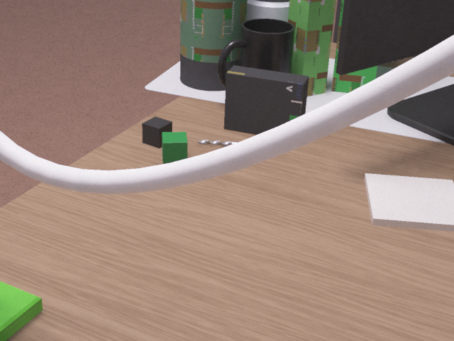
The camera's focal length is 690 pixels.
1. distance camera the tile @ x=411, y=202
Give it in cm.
67.2 cm
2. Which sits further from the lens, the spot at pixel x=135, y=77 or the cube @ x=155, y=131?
the spot at pixel x=135, y=77
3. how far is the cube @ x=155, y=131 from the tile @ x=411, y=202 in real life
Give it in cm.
28.2 cm
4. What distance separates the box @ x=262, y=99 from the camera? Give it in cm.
78.8 cm
